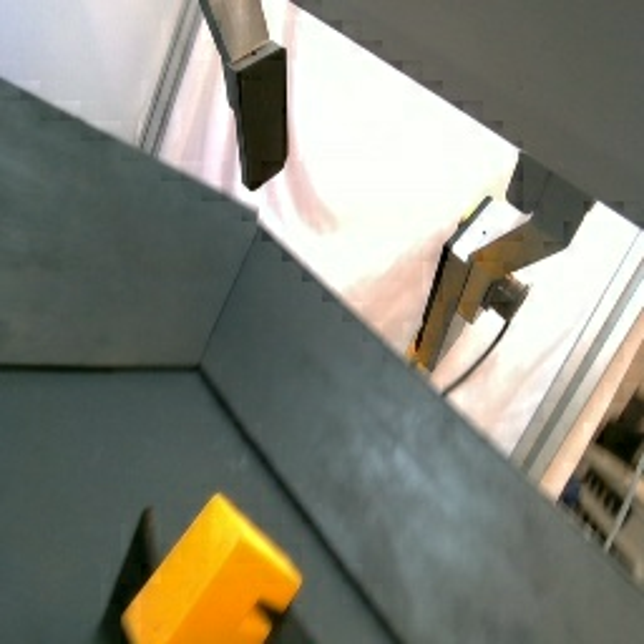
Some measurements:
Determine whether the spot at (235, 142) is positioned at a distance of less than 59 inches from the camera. Yes.
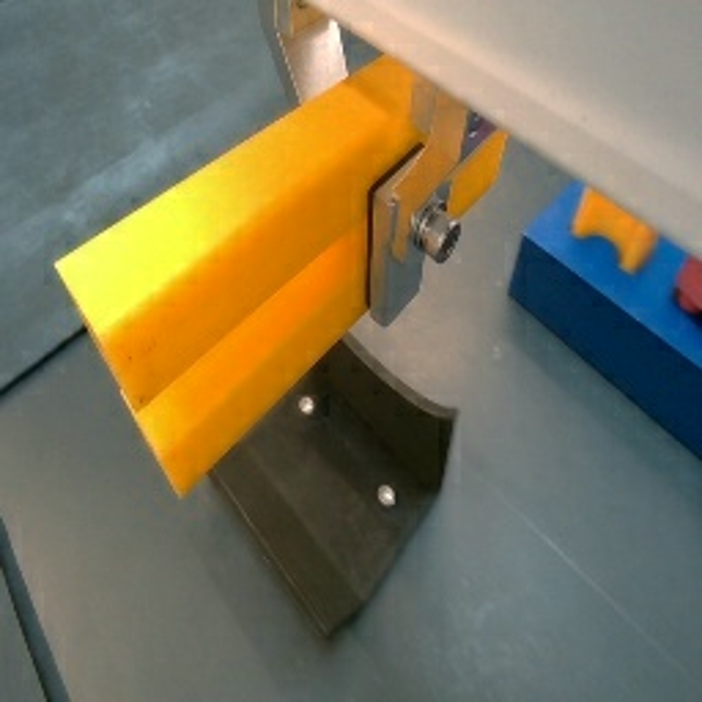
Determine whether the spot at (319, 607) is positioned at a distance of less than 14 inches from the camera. Yes.
